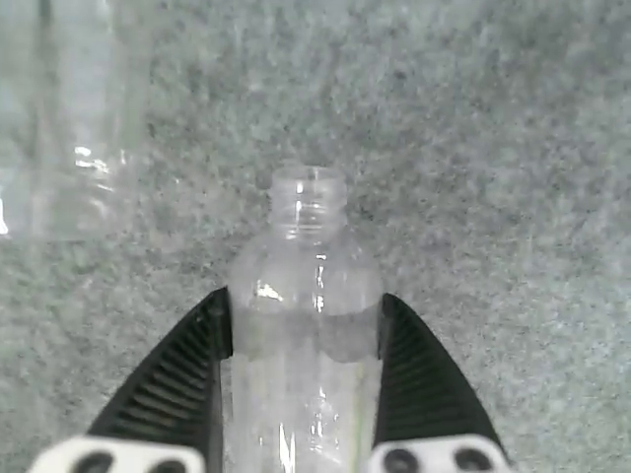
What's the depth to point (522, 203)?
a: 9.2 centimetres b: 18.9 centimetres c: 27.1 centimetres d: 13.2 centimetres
d
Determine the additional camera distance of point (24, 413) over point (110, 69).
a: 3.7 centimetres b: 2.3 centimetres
a
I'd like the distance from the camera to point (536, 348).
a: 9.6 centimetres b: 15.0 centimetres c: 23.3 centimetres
b
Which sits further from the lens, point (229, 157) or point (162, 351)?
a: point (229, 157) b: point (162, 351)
a
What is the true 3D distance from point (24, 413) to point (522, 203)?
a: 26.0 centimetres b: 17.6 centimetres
b
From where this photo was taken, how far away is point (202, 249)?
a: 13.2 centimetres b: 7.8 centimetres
a
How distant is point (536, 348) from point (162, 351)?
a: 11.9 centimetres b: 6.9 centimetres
a
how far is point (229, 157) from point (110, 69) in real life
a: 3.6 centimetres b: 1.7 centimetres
a
